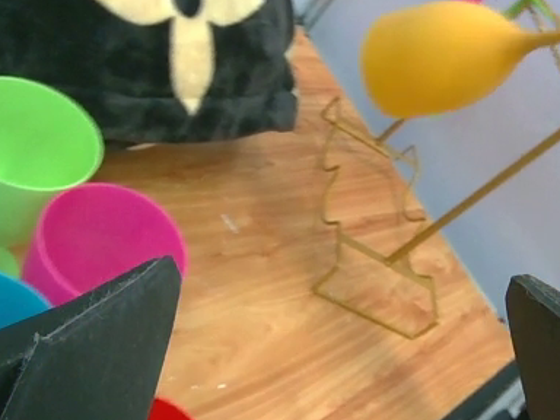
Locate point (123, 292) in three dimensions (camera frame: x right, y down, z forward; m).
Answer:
(-0.032, 0.017, 0.120)

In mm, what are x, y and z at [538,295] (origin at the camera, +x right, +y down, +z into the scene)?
(57, 19, 120)

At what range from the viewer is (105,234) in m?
0.376

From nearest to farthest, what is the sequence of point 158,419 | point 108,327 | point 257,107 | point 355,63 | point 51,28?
1. point 108,327
2. point 158,419
3. point 51,28
4. point 257,107
5. point 355,63

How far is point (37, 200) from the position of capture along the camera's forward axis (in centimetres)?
32.8

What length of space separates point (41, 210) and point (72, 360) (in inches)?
10.27

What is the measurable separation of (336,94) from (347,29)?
0.170 meters

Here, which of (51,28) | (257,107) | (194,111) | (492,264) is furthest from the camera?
(492,264)

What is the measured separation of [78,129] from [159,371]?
26.9cm

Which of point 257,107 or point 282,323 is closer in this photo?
point 257,107

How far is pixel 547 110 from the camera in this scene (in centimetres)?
81.1

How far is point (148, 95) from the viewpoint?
0.463 m

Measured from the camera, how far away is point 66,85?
42.0 centimetres

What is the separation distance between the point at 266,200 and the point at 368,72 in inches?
12.00

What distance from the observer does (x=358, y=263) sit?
0.712m

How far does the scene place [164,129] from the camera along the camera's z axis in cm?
47.9

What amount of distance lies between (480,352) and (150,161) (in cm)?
49.0

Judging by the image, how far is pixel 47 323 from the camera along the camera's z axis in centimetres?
10.3

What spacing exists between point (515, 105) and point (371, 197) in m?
0.272

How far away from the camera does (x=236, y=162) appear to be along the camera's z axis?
69.9cm

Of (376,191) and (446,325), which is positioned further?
(376,191)

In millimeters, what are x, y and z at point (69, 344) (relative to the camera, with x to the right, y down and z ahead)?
(-34, 22, 96)

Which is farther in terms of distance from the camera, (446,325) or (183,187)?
(446,325)
